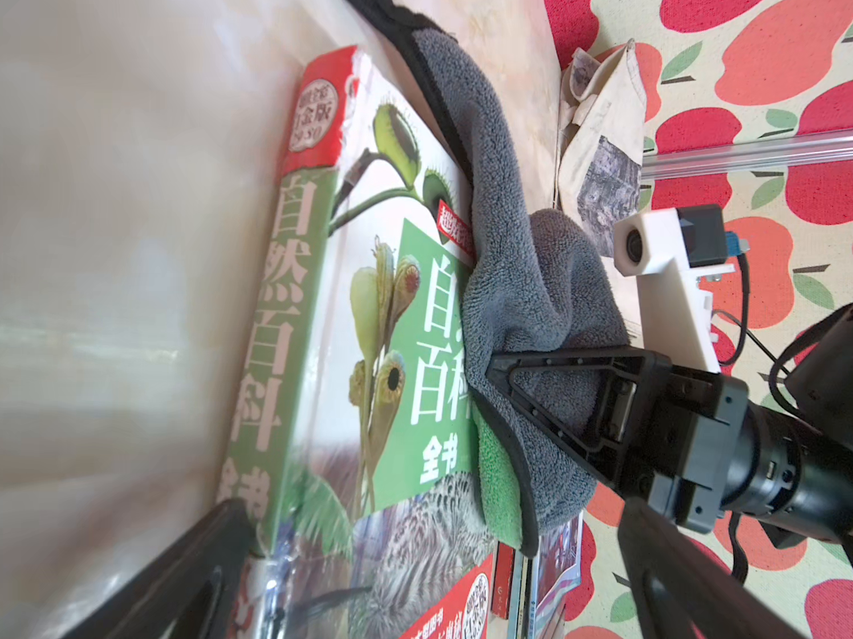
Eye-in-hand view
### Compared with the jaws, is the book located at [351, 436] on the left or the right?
Left

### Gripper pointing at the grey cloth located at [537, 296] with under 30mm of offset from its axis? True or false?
False

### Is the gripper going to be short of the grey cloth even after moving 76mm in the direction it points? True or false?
True

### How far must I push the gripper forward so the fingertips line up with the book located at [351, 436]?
28mm

